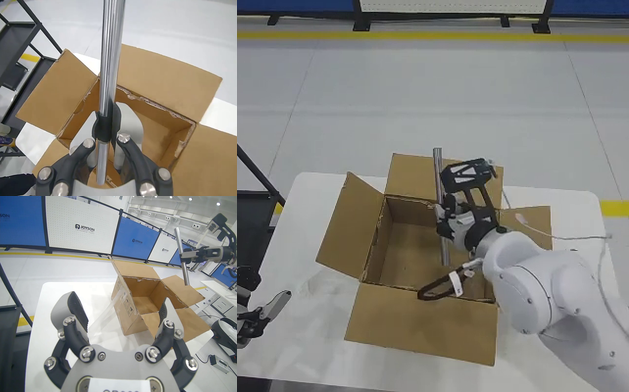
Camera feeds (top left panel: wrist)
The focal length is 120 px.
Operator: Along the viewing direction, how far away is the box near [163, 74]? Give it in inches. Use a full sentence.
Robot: The box near [163, 74] sits 12.3 inches from the camera.
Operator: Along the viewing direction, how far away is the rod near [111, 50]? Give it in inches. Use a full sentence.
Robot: The rod near [111, 50] sits 3.3 inches from the camera.
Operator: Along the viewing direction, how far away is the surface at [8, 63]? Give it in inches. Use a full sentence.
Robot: The surface at [8, 63] sits 20.6 inches from the camera.
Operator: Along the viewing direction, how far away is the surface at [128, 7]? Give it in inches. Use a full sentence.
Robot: The surface at [128, 7] sits 67.4 inches from the camera.
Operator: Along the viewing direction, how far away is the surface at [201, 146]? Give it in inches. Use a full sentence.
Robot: The surface at [201, 146] sits 9.7 inches from the camera.
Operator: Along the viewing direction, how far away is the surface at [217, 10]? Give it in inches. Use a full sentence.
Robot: The surface at [217, 10] sits 54.7 inches from the camera.
